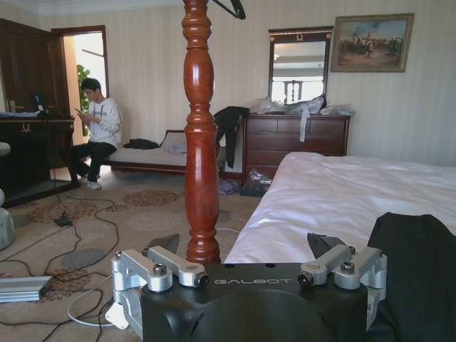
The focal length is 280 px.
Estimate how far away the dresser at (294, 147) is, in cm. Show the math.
True size ≈ 113.5 cm
Edge pixels: (244, 147), (346, 147)
Apparent size = 346 - 244 = 102 px
Distance from the camera = focal length · true size / apparent size = 280 · 113.5 / 102 = 311.6 cm
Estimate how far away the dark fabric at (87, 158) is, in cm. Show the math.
True size ≈ 45.2 cm
Edge pixels: (78, 173), (98, 142)
Apparent size = √((98 - 78)² + (173 - 142)²) = 37 px
Distance from the camera = focal length · true size / apparent size = 280 · 45.2 / 37 = 342.1 cm
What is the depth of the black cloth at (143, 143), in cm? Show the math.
True size ≈ 42.6 cm
Edge pixels: (128, 142), (159, 145)
Apparent size = √((159 - 128)² + (145 - 142)²) = 31 px
Distance from the camera = focal length · true size / apparent size = 280 · 42.6 / 31 = 384.8 cm
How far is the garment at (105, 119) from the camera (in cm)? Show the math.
True size ≈ 51.2 cm
Edge pixels: (105, 98), (105, 142)
Apparent size = 142 - 98 = 44 px
Distance from the camera = focal length · true size / apparent size = 280 · 51.2 / 44 = 325.8 cm
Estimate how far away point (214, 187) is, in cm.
77.5
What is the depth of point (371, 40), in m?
3.176
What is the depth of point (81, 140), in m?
4.954
